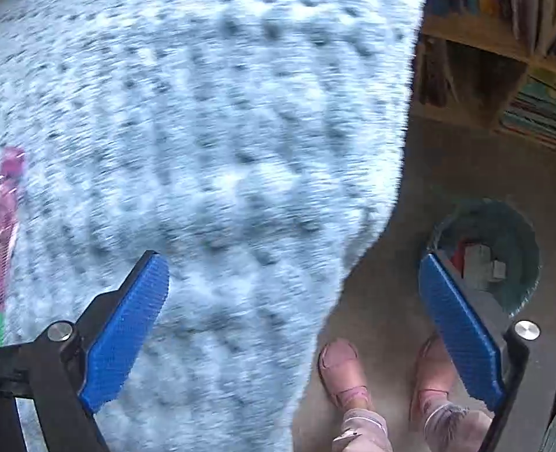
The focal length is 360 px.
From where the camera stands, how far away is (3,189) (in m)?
0.211

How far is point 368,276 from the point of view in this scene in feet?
2.908

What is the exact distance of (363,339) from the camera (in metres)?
0.869

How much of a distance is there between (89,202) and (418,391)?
0.848 m

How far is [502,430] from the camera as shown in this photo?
48mm

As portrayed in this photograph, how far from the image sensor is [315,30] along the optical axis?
0.564 ft

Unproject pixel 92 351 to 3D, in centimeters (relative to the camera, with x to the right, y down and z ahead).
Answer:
(-4.3, 3.1, 7.3)

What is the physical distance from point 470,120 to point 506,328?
0.947 m

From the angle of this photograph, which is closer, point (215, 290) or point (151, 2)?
point (215, 290)

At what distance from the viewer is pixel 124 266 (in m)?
0.184

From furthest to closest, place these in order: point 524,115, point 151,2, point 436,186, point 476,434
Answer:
point 436,186 > point 524,115 > point 476,434 > point 151,2

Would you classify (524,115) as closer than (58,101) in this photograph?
No

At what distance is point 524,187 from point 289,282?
3.051 feet

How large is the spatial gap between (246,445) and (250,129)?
0.536ft

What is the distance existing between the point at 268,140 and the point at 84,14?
7.96 inches

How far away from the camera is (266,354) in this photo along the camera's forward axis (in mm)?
163

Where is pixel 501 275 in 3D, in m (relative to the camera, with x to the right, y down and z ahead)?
(0.490, 0.128, 0.688)

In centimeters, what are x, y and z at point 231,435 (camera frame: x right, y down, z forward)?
(-2.5, 10.9, 16.3)

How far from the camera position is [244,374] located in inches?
6.47

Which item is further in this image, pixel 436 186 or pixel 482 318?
pixel 436 186

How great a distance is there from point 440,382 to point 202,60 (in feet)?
2.841

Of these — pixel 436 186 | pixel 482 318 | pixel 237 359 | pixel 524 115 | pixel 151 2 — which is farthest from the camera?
pixel 436 186

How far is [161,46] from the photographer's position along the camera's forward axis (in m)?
0.195
